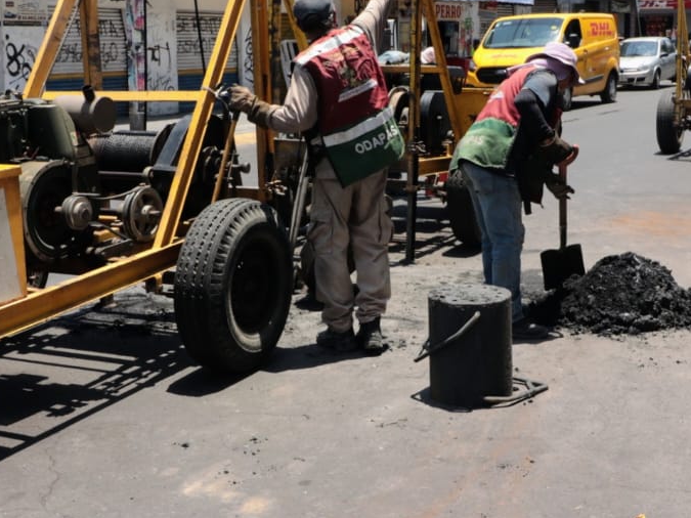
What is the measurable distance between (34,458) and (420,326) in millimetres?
2650

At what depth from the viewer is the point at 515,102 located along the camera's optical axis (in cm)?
622

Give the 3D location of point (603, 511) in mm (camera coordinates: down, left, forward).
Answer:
(894, -917, 4026)

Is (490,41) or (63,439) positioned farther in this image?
(490,41)

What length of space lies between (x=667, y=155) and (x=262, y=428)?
37.0 ft

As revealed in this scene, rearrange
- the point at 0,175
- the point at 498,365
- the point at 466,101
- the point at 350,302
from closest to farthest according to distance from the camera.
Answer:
the point at 0,175
the point at 498,365
the point at 350,302
the point at 466,101

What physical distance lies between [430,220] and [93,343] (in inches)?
172

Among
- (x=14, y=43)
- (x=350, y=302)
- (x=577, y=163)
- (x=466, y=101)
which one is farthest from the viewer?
(x=14, y=43)

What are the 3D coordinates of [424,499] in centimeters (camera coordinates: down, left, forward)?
(88, -29, 414)

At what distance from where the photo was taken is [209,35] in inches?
921

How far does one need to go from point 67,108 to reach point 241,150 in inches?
433

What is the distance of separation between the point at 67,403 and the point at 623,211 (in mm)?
6669

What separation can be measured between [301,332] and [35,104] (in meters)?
2.06

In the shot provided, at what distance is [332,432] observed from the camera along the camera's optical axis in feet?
15.9

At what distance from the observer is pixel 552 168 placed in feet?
21.3

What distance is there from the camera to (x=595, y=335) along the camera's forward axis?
6.30 meters

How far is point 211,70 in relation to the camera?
553cm

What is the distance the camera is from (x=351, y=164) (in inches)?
226

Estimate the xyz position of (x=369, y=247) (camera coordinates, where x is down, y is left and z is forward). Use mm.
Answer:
(-66, -128, 6061)

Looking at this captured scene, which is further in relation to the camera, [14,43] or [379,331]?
[14,43]

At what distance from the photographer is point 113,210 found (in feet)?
18.2

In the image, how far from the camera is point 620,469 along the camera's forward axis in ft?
14.5

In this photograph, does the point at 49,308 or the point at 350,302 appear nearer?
the point at 49,308
